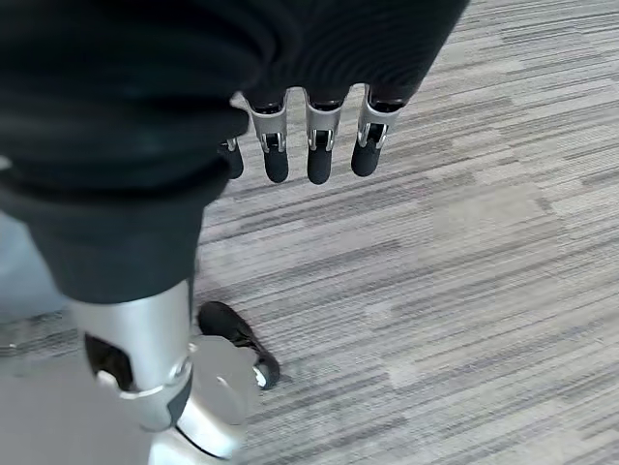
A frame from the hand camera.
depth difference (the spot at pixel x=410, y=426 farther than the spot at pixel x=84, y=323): 373 mm
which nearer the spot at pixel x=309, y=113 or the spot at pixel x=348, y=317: the spot at pixel x=309, y=113
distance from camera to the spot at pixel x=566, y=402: 487 mm
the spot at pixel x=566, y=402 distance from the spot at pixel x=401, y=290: 307 mm
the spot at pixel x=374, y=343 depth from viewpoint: 521 mm
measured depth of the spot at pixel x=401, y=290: 550 mm
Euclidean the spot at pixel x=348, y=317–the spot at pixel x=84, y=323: 466 mm
